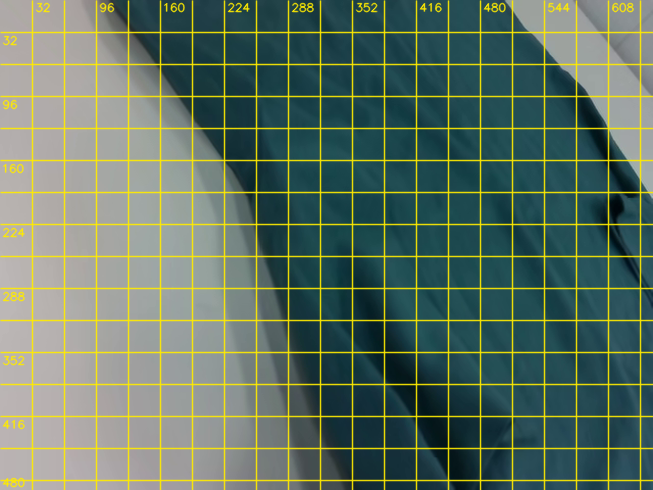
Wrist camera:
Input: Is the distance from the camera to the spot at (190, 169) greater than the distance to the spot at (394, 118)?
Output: No.
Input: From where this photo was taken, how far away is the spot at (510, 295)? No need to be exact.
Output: 34 cm.
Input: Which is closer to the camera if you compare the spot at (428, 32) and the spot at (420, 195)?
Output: The spot at (420, 195).
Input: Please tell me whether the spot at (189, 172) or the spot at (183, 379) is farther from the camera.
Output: The spot at (189, 172).
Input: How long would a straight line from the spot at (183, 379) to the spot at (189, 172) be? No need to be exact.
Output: 10 cm.
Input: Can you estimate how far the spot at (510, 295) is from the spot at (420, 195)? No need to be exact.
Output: 7 cm.
